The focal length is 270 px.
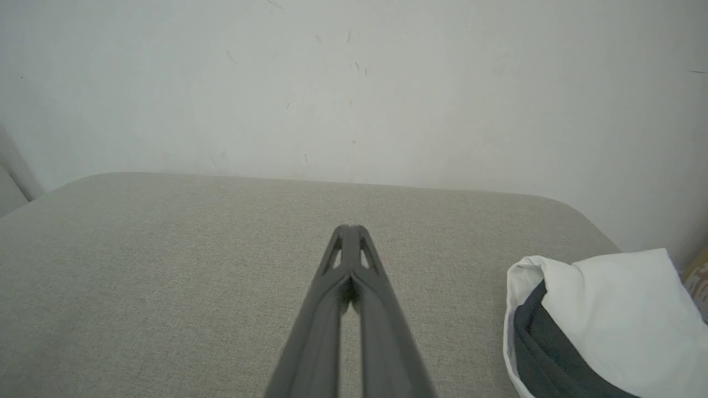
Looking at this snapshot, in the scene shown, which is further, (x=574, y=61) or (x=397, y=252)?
(x=574, y=61)

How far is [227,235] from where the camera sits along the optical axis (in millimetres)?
373

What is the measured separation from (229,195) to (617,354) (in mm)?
522

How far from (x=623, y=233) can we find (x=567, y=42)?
0.515 metres

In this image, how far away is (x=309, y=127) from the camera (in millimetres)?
643

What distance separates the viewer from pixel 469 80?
53.8 centimetres

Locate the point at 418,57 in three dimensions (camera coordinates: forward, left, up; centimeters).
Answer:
(52.8, -12.8, 27.5)

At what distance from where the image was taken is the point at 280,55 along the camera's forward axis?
56.0cm

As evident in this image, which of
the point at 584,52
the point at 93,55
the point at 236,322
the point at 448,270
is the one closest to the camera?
the point at 236,322

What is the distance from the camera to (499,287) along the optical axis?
303mm

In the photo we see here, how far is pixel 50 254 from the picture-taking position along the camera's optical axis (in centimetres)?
34.7

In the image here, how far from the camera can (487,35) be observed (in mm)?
491

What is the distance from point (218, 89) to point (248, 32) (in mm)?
152

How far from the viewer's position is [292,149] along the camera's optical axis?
681 millimetres

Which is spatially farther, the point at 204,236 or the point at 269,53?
the point at 269,53

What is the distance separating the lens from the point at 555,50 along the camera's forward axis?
0.488 meters

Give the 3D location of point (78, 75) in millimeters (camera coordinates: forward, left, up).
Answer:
(647, 686, 309)

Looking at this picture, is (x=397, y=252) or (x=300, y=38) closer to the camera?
(x=397, y=252)

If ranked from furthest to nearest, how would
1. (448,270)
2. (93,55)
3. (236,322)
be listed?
(93,55) → (448,270) → (236,322)

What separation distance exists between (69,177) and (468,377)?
1.217 metres

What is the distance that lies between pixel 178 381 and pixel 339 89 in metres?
0.543

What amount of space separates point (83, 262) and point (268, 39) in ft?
1.600

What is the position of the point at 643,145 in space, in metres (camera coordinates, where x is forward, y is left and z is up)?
(0.554, -0.620, 0.113)
